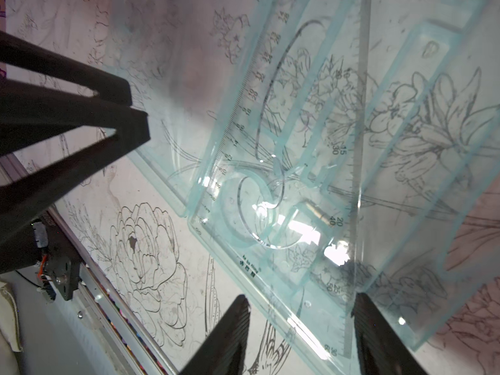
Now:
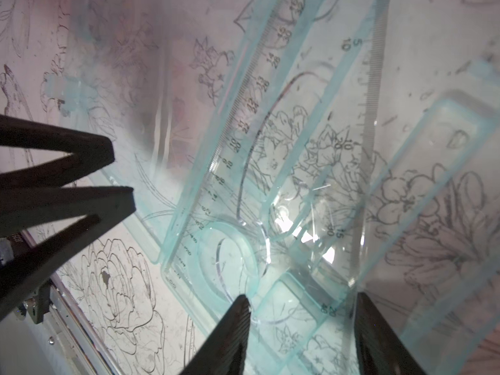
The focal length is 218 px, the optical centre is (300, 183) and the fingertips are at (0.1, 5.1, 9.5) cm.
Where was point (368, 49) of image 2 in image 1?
out of view
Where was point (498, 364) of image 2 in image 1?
[478, 235]
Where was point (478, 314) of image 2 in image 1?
[459, 195]
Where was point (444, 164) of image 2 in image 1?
[421, 72]
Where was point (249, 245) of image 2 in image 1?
[265, 179]
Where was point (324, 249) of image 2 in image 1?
[330, 167]
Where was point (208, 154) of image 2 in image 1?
[229, 107]
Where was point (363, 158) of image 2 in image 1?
[358, 82]
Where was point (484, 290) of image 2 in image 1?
[462, 171]
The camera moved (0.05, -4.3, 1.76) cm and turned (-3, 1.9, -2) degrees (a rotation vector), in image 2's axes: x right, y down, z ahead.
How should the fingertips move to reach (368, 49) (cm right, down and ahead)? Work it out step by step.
Match in image 1: out of view, so can't triangulate
Estimated depth: about 8.6 cm
Right of the camera: about 2.7 cm
Down from the camera: about -4.9 cm
From the fingertips = (right, down, depth) - fingertips = (2.7, -4.9, 8.6) - (0.1, 5.1, 9.5) = (2.6, -10.0, -0.9) cm
Is that point where the fingertips would close? no
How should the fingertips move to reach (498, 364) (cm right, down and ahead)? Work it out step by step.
Match in image 1: (478, 235)
Lens distortion: small
Without the rotation = (478, 235) rotated by (3, -1.9, 2) degrees = (463, 228)
Parallax in y = 228 - 364 = -136 px
Pixels from centre = 228 - 183 = 45 px
Depth = (focal length * move down - pixels from centre * move ahead) / parallax = (218 * (-4.3) - 45 * 1.76) / (-136) = (-937.4 - 79.2) / (-136) = -1016.6 / (-136) = 7.5 cm
Right of the camera: about 6.8 cm
Down from the camera: about 5.8 cm
From the fingertips = (right, down, depth) - fingertips = (6.8, 5.8, 7.5) - (0.1, 5.1, 9.5) = (6.7, 0.7, -2.0) cm
Is that point where the fingertips would close? no
